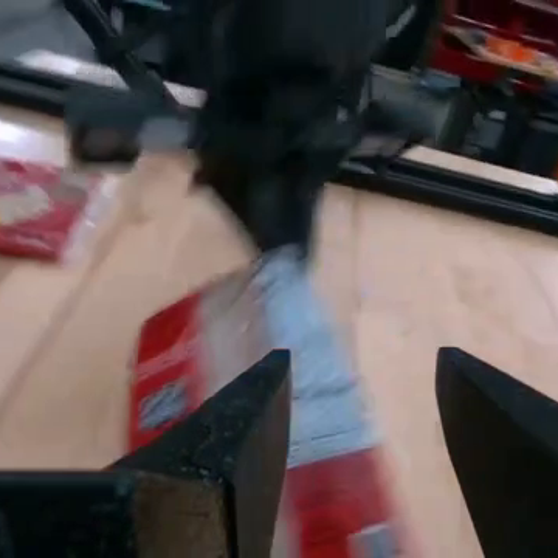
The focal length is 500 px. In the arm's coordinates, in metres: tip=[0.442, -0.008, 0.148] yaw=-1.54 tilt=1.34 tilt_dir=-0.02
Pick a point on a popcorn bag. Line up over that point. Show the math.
Popcorn bag: pixel (251, 315)
Where the gripper would land: (313, 494)
Error right in the picture ~ -0.025 m
Error up in the picture ~ 0.078 m
Picture right, in the arm's axes = (cos(yaw), sin(yaw)) = (cos(-1.54), sin(-1.54)) = (0.031, -1.000)
Picture up, in the arm's axes = (-sin(yaw), cos(yaw)) = (1.000, 0.031)
Move = error right * picture right + error up * picture up = -0.025 * (0.031, -1.000) + 0.078 * (1.000, 0.031) = (0.077, 0.027) m
New position = tip + move = (0.442, -0.008) + (0.077, 0.027) = (0.519, 0.019) m
Length of the move = sqrt(0.077**2 + 0.027**2) = 0.082 m
Already lined up (within 0.02 m)? 0.082 >= 0.02, so no
